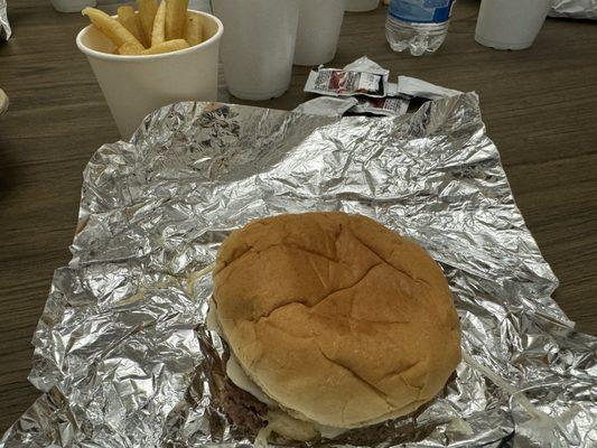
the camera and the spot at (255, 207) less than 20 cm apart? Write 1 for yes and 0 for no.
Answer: 0
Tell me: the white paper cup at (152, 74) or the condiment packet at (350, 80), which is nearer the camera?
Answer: The white paper cup
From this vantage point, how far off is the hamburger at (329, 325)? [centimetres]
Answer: 35.7 cm
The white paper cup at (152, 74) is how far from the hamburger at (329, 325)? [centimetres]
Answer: 20.1 cm
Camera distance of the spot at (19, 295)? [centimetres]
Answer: 40.7 cm
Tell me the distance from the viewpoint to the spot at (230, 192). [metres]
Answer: 0.484 m
